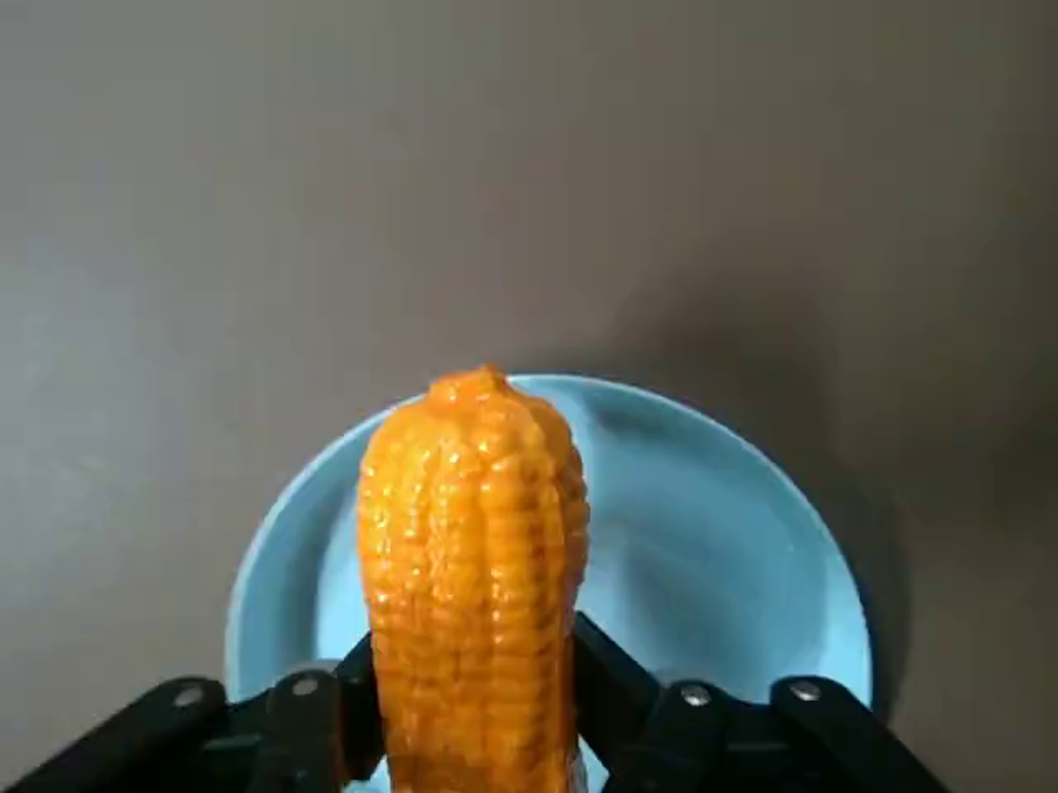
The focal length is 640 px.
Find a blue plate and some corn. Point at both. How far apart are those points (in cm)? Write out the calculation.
Blue plate: pixel (728, 560), depth ≈ 20.2 cm
Corn: pixel (470, 546), depth ≈ 10.1 cm
Difference in the image plane ≈ 7.7 cm
Depth difference = 20.2 − 10.1 = 10.1 cm
Distance = √(difference in the image plane² + depth difference²) = √(7.7² + 10.1²) = 12.7 cm
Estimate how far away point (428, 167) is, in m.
0.193
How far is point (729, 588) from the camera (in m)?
0.204
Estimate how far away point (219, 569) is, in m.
0.223
